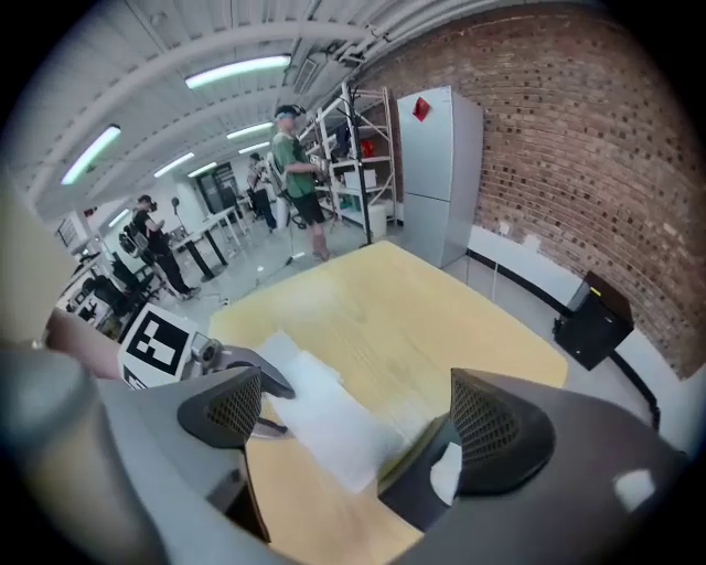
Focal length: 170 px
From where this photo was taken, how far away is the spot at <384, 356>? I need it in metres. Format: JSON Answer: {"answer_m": 0.267}
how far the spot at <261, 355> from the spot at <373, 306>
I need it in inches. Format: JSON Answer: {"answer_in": 9.9}
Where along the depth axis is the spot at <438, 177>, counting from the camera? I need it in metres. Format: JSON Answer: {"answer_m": 1.065}
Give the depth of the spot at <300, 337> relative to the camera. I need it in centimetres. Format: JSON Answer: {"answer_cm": 31.9}
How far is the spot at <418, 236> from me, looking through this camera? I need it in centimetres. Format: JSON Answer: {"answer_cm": 157.4}
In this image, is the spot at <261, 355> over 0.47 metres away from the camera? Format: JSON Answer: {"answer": false}
